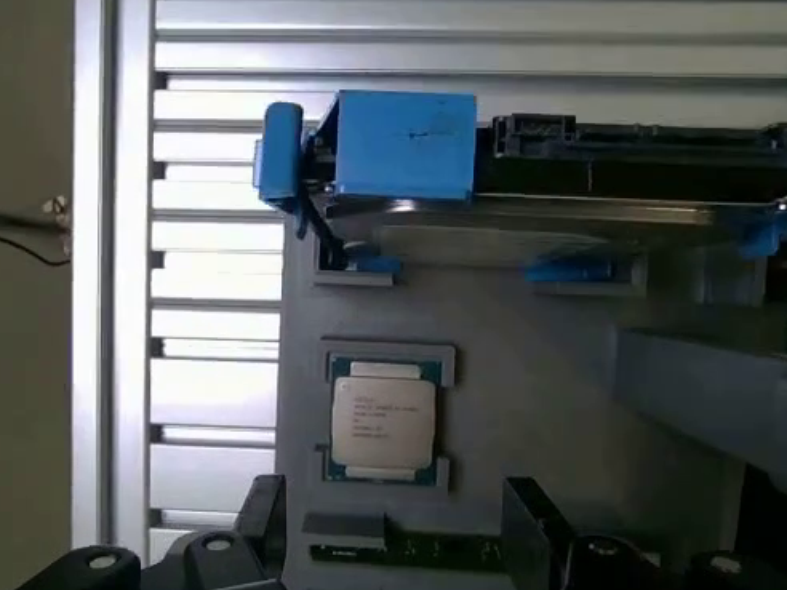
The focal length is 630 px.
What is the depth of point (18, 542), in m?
1.167
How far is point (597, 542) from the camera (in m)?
0.105
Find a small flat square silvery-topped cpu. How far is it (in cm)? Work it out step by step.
Pixel: (383, 421)
Edges: (331, 427), (435, 427)
Apparent size = 435 - 331 = 104 px
Physical size ~ 4.3 cm
Distance from the camera = focal length * physical size / apparent size = 630 * 4.3 / 104 = 26.0 cm
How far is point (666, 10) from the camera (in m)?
0.266
